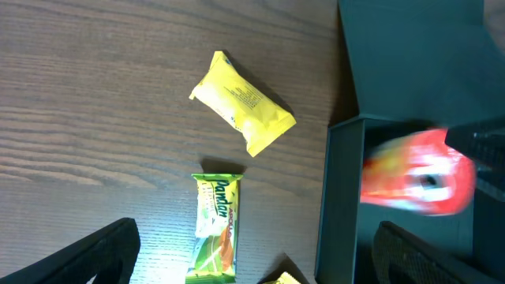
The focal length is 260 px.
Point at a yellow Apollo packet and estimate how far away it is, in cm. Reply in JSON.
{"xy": [223, 91], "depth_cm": 27.5}
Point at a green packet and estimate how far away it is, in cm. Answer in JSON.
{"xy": [213, 267], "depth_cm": 26.9}
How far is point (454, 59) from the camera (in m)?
0.294
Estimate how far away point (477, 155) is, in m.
0.163
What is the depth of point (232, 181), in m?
0.278
